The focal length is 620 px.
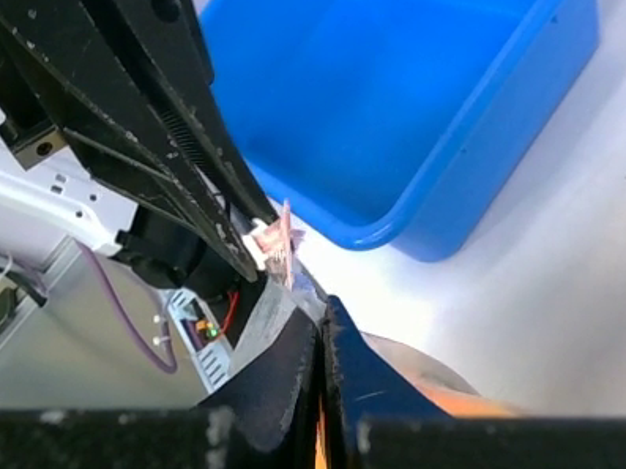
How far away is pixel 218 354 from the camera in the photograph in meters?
0.622

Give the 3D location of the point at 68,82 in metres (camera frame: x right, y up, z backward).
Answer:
(-0.073, 0.045, -0.181)

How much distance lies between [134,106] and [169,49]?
2.1 cm

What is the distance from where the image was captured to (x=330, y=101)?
0.685m

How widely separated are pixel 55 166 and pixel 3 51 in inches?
13.16

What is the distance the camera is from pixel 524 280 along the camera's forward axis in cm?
47.6

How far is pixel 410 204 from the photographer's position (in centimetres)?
41.3

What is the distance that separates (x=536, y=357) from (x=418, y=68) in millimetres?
326

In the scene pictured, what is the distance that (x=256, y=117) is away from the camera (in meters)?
0.726

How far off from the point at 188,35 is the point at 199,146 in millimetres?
34

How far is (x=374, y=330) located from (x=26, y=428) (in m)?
0.506

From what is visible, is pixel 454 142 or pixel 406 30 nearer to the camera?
pixel 454 142

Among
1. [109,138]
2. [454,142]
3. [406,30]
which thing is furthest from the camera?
[406,30]

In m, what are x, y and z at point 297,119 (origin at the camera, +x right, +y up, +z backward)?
(-0.019, 0.133, -0.705)

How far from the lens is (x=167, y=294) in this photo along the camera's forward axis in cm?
71.0

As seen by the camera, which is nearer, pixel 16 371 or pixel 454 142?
pixel 454 142

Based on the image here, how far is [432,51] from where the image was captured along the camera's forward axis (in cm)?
62.9

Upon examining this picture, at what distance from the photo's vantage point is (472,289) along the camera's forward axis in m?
0.498

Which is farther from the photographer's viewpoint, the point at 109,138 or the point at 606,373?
the point at 606,373

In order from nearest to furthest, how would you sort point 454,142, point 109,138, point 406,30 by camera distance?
1. point 109,138
2. point 454,142
3. point 406,30

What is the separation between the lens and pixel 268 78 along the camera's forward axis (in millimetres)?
719

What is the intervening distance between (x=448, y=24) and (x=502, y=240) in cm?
25.8

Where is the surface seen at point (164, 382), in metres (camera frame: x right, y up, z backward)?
(-0.163, -0.162, -0.663)
